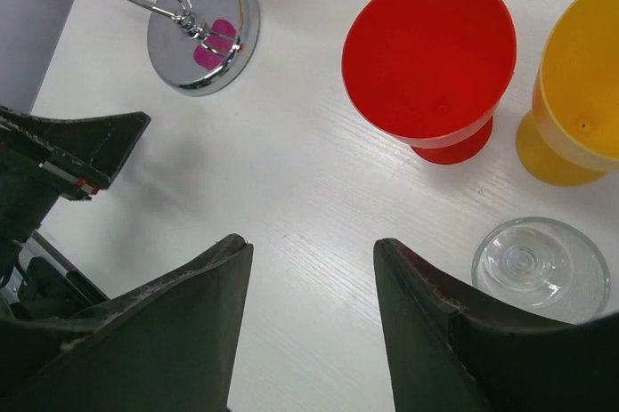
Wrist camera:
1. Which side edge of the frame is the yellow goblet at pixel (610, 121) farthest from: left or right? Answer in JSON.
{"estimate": "left"}
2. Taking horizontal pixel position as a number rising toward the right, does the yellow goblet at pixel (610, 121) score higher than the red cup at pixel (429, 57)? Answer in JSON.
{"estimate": "yes"}
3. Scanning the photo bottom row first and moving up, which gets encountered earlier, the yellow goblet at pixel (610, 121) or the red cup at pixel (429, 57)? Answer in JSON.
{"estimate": "the yellow goblet"}
